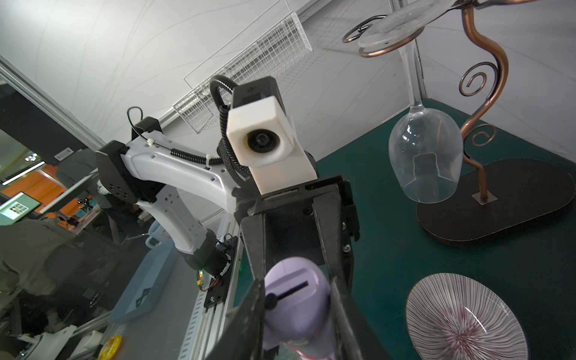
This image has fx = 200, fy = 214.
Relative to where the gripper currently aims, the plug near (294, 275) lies 0.1 cm to the left and 0.3 cm up.
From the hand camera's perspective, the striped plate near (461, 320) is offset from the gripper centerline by 18.9 cm down.
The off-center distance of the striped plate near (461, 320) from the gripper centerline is 21.8 cm to the right.
